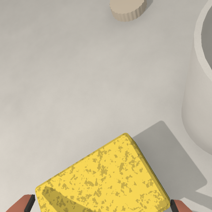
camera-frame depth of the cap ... 23.1 cm
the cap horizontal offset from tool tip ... 2.7 cm to the right
